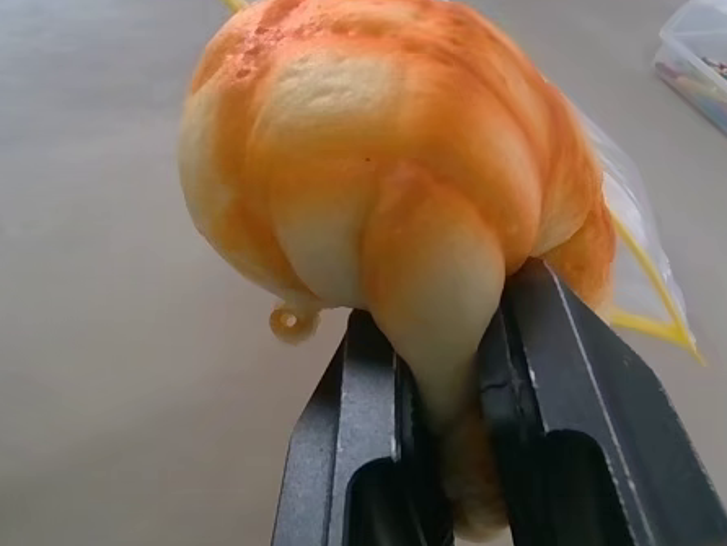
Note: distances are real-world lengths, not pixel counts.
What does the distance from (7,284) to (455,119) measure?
14.1 centimetres

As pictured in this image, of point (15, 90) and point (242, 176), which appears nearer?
point (242, 176)

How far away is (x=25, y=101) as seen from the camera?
0.206m

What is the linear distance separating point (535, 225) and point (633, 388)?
22 millimetres

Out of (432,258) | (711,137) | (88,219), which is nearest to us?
(432,258)

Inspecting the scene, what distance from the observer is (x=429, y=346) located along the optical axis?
67 millimetres

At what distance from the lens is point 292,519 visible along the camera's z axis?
0.061 meters

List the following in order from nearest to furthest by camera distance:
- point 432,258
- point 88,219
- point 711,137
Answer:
point 432,258 → point 88,219 → point 711,137

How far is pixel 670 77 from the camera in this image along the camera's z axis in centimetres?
39.8

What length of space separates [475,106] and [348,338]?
30 mm

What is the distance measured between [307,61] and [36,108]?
171mm

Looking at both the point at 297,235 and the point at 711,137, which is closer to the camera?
the point at 297,235

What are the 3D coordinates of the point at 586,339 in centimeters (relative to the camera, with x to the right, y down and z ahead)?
(2.3, 0.7, 6.5)

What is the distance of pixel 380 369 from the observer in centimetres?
6.9

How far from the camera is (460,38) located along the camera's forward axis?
0.240 feet

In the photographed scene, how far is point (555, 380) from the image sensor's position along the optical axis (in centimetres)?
6.2

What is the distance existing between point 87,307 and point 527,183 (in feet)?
0.434

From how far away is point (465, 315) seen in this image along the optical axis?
66 millimetres

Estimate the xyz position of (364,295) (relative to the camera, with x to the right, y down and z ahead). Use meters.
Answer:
(0.000, 0.002, 0.069)

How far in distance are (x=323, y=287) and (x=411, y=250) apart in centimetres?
1.3

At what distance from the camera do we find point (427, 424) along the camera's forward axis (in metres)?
0.071

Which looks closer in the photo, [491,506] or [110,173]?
[491,506]

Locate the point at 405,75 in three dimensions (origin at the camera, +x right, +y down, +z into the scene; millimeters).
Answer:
(4, -21, 66)
